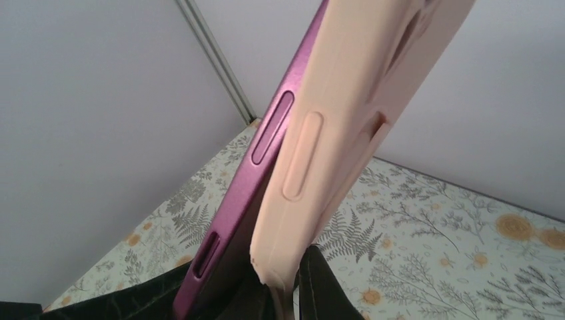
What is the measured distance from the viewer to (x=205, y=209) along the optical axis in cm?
61.6

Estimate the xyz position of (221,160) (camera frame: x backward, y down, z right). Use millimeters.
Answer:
(-719, -6, -156)

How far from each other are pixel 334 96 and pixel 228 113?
0.78 metres

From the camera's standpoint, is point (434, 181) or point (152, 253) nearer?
point (434, 181)

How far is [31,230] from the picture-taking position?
57.9 centimetres

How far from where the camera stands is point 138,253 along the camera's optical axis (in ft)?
1.96

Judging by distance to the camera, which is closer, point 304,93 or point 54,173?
point 304,93

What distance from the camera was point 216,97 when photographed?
756mm

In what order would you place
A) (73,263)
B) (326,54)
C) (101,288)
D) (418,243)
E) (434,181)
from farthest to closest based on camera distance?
1. (73,263)
2. (101,288)
3. (434,181)
4. (418,243)
5. (326,54)

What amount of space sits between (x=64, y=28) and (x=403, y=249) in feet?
2.25

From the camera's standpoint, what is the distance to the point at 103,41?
0.56 meters

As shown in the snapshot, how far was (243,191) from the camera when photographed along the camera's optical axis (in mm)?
61

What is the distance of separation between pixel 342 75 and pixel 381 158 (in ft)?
1.73

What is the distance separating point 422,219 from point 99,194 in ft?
2.17

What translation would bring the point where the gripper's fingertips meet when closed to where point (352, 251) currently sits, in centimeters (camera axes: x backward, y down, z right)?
(-33.8, 10.1, 10.3)

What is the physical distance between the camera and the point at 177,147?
728 mm

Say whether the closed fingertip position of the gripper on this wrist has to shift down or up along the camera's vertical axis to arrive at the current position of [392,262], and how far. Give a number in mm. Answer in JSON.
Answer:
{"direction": "down", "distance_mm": 106}

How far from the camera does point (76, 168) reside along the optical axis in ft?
1.96

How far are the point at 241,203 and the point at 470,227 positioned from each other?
43.7 centimetres

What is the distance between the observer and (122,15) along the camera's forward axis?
563 mm

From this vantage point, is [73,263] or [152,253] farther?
[73,263]

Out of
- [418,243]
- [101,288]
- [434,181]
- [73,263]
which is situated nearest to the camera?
[418,243]

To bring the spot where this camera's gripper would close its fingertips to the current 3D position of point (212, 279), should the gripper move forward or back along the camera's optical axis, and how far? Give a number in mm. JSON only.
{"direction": "back", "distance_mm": 25}

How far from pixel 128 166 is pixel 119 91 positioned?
0.17 metres

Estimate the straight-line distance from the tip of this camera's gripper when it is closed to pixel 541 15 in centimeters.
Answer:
30.1

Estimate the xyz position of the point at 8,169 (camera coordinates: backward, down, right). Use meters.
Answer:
(-0.526, 0.013, -0.511)

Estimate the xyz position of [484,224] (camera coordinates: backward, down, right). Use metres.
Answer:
(-0.391, 0.085, 0.277)
